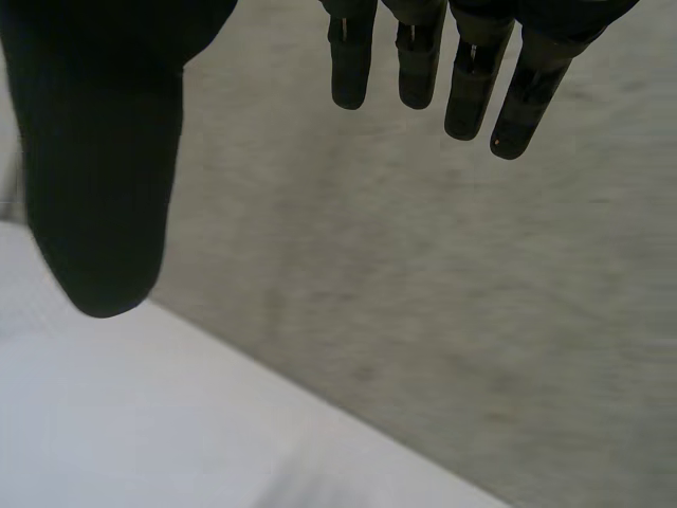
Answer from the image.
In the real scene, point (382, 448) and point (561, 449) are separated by 0.25 metres, point to point.
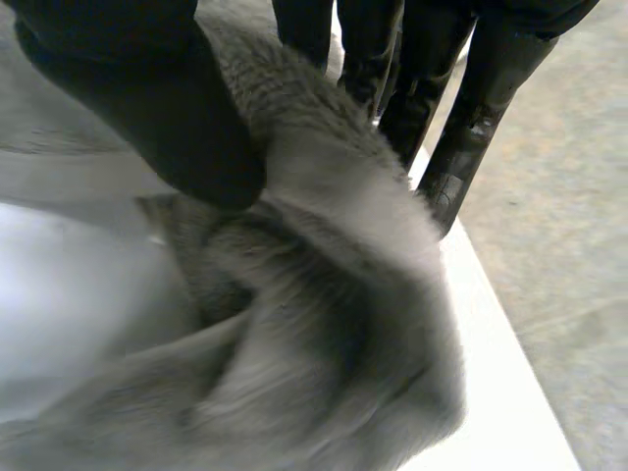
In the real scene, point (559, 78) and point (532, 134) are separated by 0.11 metres, point to point.
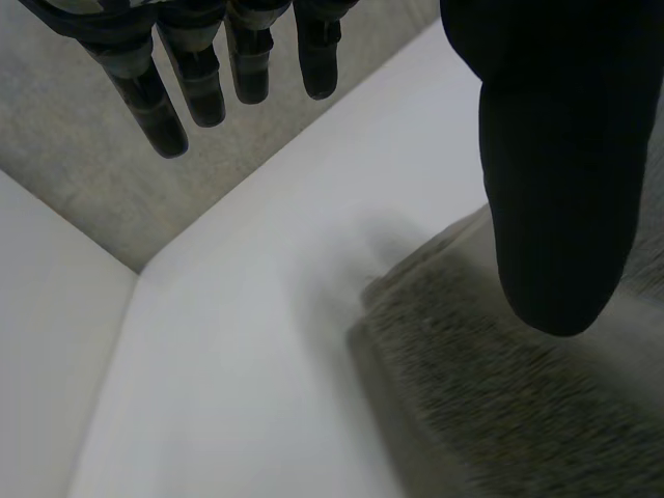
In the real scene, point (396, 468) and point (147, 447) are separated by 0.20 metres, point to point.
